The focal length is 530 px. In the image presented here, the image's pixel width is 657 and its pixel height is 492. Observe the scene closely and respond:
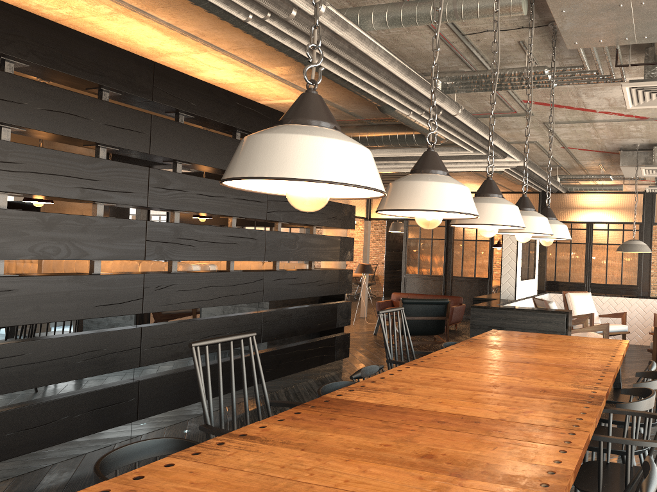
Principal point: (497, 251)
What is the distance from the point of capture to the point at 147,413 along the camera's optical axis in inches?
154

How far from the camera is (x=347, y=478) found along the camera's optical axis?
147cm

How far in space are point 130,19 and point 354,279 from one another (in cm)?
1348

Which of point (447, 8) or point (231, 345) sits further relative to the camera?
point (447, 8)

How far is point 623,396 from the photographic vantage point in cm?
376

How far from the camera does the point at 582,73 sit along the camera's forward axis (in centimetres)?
424

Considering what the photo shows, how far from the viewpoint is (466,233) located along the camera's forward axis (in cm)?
1204

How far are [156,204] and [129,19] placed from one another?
4.68 feet

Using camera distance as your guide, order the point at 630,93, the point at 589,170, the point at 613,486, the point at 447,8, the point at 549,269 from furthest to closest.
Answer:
1. the point at 549,269
2. the point at 589,170
3. the point at 630,93
4. the point at 447,8
5. the point at 613,486

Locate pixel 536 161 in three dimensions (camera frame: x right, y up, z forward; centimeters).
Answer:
(67, 156, 923)

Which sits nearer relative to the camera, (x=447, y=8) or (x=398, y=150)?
(x=447, y=8)

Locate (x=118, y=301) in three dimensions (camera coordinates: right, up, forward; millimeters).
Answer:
(-2614, -345, 3680)

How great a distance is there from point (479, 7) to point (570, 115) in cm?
327

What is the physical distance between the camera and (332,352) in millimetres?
6105

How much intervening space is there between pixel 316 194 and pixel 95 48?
3.39 m

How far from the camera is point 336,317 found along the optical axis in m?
6.16

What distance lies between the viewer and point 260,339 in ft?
16.4

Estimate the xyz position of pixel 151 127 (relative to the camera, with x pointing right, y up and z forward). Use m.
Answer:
(-2.51, 0.90, 3.87)

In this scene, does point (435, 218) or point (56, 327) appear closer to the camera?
point (435, 218)

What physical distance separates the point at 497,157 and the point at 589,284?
5.02 metres

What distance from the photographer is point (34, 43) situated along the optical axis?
3.14m

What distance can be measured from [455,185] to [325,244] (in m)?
4.50

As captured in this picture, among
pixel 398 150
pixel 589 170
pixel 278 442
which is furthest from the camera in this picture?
pixel 589 170
